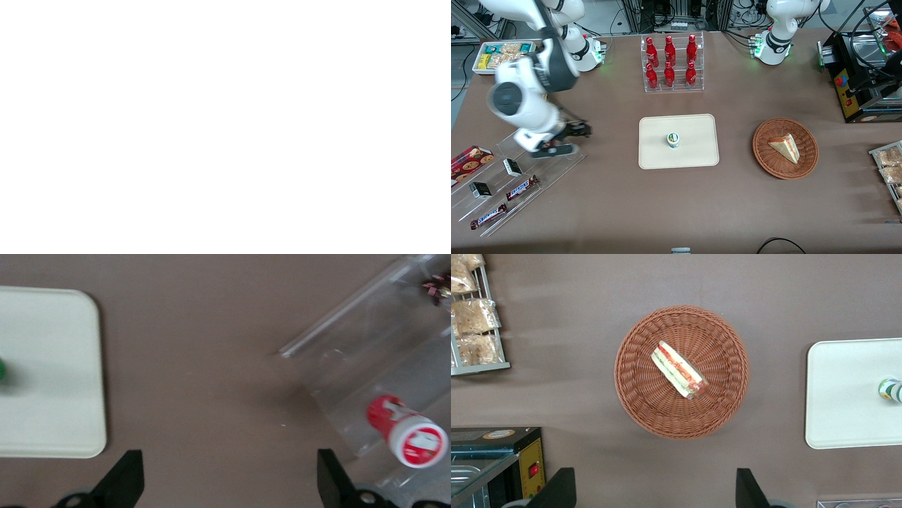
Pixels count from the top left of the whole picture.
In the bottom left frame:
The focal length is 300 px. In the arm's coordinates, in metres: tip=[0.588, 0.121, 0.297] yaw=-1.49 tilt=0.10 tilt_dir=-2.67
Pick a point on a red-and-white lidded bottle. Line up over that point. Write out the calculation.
Red-and-white lidded bottle: pixel (406, 432)
Going straight down, the gripper lands at: (236, 341)
Offset right in the image ≈ 0.176 m
Offset up in the image ≈ -0.068 m
Image right, in the arm's axes = (cos(yaw), sin(yaw)) = (cos(-1.49), sin(-1.49)) = (0.081, -0.997)
Image up, in the arm's axes = (-sin(yaw), cos(yaw)) = (0.997, 0.081)
Move = offset right × image right + offset up × image up = 0.176 × (0.081, -0.997) + (-0.068) × (0.997, 0.081) = (-0.054, -0.181) m
Goal = tip + move = (0.588, 0.121) + (-0.054, -0.181) = (0.534, -0.060) m
Length of the move = √((-0.054)² + (-0.181)²) = 0.189 m
Lined up before moving (within 0.02 m)? 0.189 ≥ 0.02, so no
